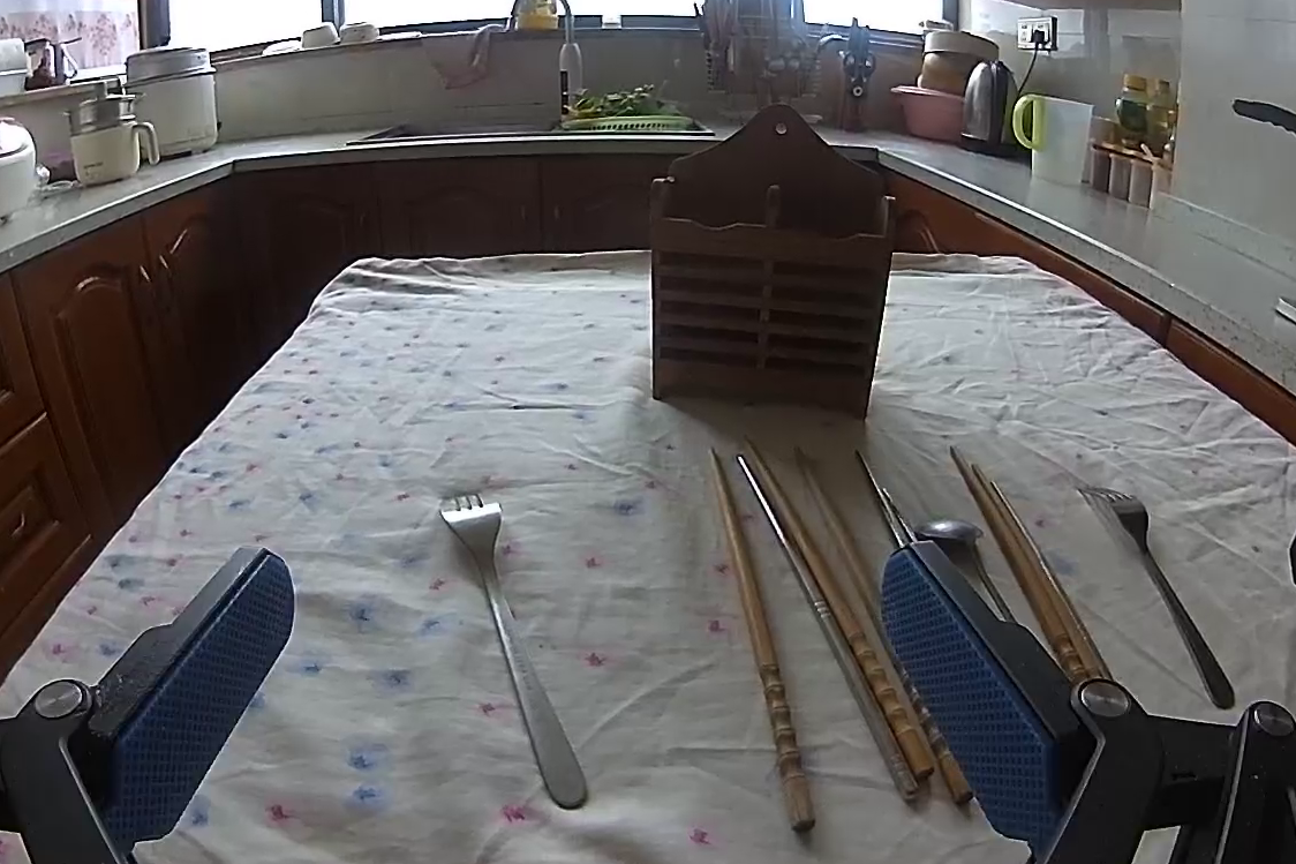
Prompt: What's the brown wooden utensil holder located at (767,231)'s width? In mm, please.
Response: 145 millimetres

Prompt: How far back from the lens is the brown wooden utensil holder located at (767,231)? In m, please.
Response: 0.404 metres

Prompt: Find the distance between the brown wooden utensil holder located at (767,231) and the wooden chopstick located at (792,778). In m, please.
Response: 0.297 metres

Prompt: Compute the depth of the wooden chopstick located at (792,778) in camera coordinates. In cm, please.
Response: 19.5 centimetres

